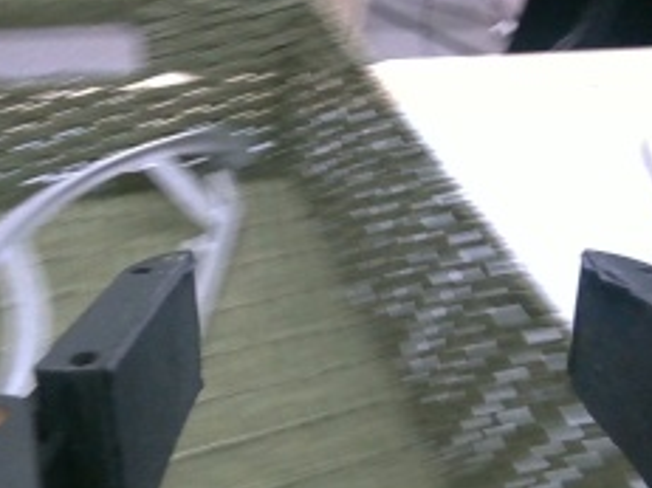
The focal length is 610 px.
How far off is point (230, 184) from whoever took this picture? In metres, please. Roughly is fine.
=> 0.37 metres.
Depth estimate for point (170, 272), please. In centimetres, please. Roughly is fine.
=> 9 centimetres.
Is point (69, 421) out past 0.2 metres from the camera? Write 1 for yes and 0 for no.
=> 0
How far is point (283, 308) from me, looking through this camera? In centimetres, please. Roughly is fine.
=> 32 centimetres.
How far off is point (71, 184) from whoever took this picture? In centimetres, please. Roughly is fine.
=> 28 centimetres.
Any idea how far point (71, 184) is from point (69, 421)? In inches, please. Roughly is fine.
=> 9 inches.
